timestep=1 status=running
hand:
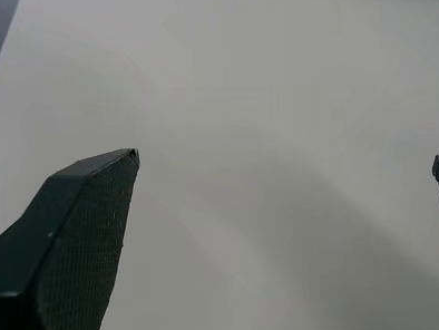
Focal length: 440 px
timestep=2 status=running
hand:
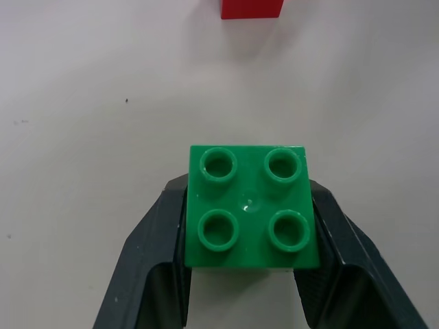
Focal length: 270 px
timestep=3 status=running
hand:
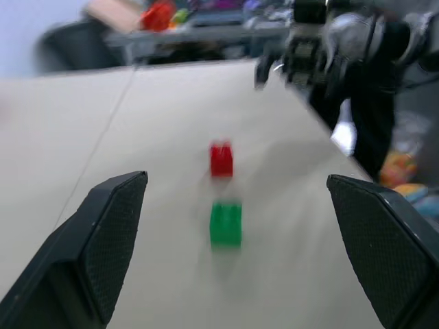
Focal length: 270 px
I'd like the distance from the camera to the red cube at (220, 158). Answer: 348 mm
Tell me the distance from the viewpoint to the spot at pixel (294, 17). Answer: 351 mm
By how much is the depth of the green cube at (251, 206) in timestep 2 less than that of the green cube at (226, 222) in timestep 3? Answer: 190 mm
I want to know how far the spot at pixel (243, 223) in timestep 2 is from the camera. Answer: 70 mm
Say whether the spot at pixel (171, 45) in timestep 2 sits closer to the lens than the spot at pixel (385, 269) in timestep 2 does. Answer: No
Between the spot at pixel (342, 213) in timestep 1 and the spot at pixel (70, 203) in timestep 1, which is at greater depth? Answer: The spot at pixel (342, 213) in timestep 1
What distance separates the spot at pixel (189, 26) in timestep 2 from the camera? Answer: 144 mm
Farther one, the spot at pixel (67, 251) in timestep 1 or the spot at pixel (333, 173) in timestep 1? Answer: The spot at pixel (333, 173) in timestep 1
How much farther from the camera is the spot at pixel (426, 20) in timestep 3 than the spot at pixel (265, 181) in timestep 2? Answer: 320 mm
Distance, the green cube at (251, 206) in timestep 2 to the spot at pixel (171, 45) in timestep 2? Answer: 105 mm
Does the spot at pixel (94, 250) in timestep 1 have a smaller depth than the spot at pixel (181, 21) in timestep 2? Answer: Yes
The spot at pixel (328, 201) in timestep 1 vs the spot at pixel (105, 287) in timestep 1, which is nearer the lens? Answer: The spot at pixel (105, 287) in timestep 1
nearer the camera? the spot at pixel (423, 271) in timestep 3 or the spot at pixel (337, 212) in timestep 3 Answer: The spot at pixel (423, 271) in timestep 3
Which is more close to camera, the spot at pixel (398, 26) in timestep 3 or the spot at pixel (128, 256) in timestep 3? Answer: The spot at pixel (128, 256) in timestep 3
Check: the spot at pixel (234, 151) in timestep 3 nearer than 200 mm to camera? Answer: No
